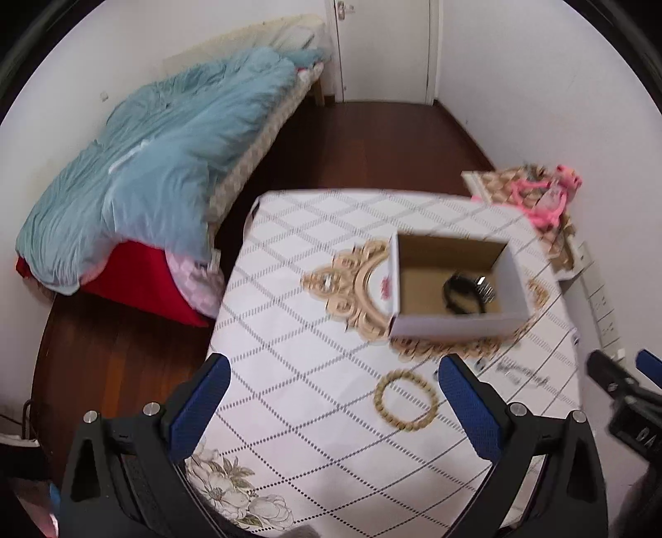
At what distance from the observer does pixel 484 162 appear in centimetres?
123.3

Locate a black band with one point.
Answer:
(456, 290)

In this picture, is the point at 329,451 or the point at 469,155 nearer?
the point at 329,451

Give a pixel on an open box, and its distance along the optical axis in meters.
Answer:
(455, 323), 0.258 meters

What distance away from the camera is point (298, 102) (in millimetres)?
1020

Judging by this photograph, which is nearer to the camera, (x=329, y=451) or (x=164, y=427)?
(x=164, y=427)

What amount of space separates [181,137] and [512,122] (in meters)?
1.375

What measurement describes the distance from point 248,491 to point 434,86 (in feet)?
9.029

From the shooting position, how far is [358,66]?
5.388 feet

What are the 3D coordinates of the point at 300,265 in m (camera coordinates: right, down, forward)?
(-0.050, -0.024, 0.390)

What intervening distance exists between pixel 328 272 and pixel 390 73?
2.318 meters

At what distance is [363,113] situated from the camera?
1759mm

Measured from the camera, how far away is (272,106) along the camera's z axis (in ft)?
2.474

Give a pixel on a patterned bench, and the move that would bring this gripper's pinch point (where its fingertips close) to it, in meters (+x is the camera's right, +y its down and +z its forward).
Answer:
(313, 373), offset (-0.023, 0.079, 0.169)

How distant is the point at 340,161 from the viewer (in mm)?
1329

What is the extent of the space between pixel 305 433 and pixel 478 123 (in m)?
1.791

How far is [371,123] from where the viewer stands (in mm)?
1629

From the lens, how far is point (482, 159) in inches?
48.89

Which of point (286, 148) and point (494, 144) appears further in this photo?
point (286, 148)

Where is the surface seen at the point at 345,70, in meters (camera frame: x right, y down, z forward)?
(0.113, -1.871, 1.691)
